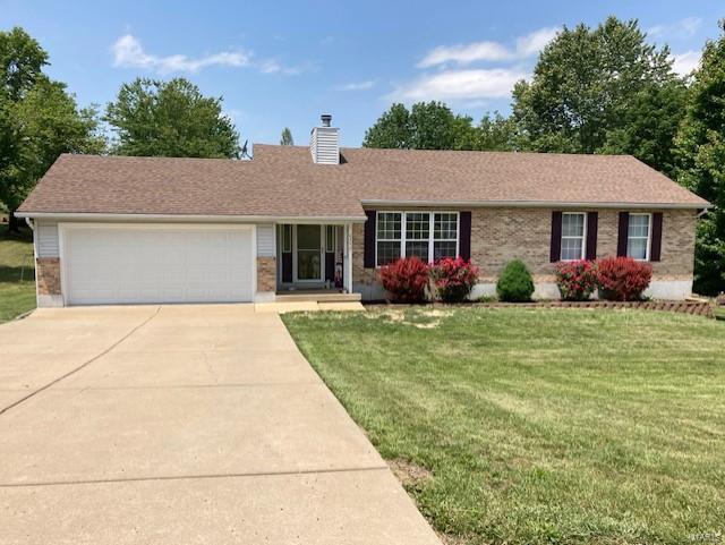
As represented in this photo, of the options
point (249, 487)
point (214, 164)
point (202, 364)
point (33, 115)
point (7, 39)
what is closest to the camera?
point (249, 487)

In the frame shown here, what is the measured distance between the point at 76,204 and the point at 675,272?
1765 centimetres

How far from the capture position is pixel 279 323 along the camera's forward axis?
11.9 m

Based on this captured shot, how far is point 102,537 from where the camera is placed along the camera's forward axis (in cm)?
318

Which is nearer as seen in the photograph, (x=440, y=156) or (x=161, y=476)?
(x=161, y=476)

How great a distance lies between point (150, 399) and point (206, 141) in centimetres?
3551

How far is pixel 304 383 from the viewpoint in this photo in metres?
6.88

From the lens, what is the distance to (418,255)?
53.2 ft

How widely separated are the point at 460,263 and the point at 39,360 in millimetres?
10882

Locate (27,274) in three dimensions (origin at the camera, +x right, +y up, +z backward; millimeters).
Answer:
(-14390, -97, -23641)

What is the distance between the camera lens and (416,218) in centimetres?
1625

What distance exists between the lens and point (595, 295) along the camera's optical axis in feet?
55.5

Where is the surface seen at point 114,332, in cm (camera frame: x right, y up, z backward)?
(-482, -117, -1070)

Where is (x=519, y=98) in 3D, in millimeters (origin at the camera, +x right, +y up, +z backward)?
(12054, 13403, -42250)

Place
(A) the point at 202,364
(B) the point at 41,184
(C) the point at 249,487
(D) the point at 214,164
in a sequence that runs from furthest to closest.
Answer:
(D) the point at 214,164 > (B) the point at 41,184 > (A) the point at 202,364 > (C) the point at 249,487

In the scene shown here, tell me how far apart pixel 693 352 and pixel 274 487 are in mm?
9302

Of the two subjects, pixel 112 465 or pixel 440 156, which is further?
pixel 440 156

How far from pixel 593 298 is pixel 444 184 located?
5756 mm

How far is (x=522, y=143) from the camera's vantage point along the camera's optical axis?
4062 cm

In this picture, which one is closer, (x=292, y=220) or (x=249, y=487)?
(x=249, y=487)

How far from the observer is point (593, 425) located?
535cm

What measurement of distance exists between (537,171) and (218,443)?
16628 millimetres

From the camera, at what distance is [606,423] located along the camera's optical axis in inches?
215
